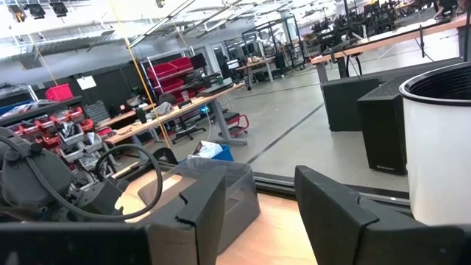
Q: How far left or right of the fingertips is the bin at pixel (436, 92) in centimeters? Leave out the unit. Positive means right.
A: 13.3
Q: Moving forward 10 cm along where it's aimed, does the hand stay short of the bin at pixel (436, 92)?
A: no
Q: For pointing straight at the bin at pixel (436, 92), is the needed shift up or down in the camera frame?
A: up
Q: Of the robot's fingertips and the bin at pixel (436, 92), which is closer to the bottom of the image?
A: the robot's fingertips
